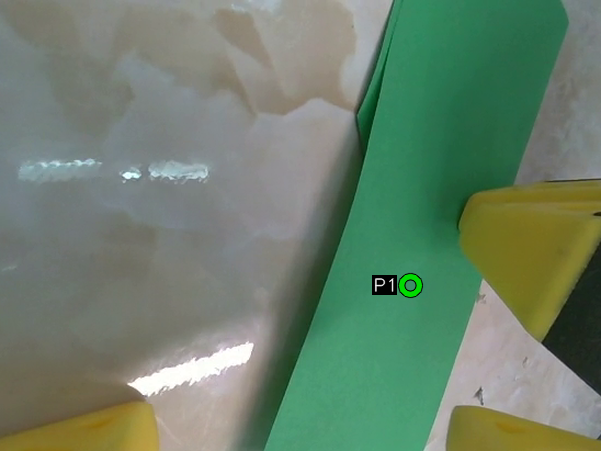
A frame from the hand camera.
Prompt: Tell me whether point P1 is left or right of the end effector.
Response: right

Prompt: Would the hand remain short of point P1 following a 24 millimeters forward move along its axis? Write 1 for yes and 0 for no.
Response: 1

